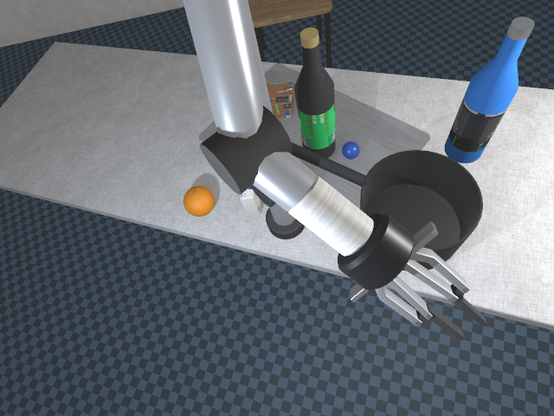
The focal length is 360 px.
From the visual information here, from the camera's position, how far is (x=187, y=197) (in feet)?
2.530

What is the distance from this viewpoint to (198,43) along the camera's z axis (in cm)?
29.2

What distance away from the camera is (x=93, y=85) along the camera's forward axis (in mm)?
1092

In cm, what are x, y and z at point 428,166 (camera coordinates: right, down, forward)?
(29.3, -7.9, 69.6)

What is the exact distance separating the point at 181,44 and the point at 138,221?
2182 millimetres

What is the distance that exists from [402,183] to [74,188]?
792 mm

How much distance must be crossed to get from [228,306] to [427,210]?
3.783 ft

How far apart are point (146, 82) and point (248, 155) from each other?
0.876 meters

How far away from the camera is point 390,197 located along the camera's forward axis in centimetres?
75.6

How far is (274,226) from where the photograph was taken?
2.405 ft

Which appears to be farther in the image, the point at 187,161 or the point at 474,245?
the point at 187,161

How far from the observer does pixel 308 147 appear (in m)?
0.804

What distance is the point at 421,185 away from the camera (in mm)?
753

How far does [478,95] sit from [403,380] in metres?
1.174

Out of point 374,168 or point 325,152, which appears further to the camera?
point 325,152

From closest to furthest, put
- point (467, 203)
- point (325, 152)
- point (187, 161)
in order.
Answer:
point (467, 203) < point (325, 152) < point (187, 161)

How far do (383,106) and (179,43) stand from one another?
7.242 feet

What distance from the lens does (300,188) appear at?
13.39 inches

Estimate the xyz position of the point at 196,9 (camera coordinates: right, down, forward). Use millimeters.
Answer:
(-62, -152, 277)

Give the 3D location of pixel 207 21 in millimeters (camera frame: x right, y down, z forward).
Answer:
(-54, -144, 278)

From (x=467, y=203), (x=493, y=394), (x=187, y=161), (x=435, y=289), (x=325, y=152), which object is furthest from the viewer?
(x=493, y=394)

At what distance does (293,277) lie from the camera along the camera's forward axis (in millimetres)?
1667

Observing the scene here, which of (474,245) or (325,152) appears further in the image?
(325,152)
